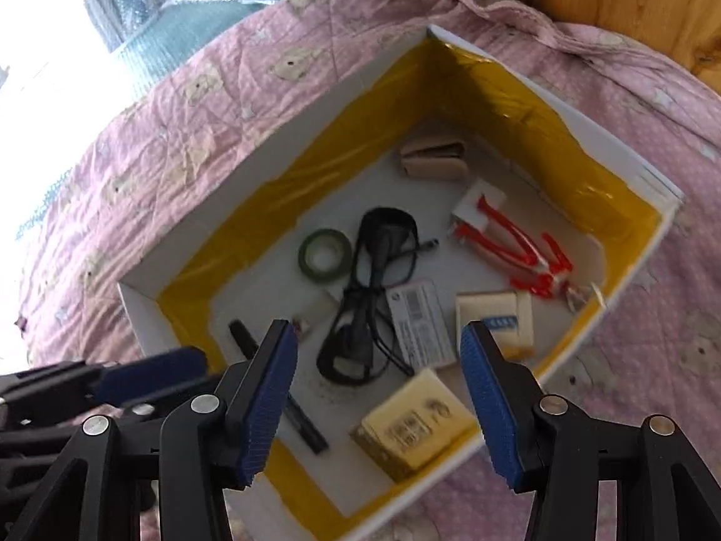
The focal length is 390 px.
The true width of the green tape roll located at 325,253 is 4.8cm.
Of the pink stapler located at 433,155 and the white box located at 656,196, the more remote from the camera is the pink stapler.
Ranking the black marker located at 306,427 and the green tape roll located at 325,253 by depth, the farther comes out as the green tape roll.
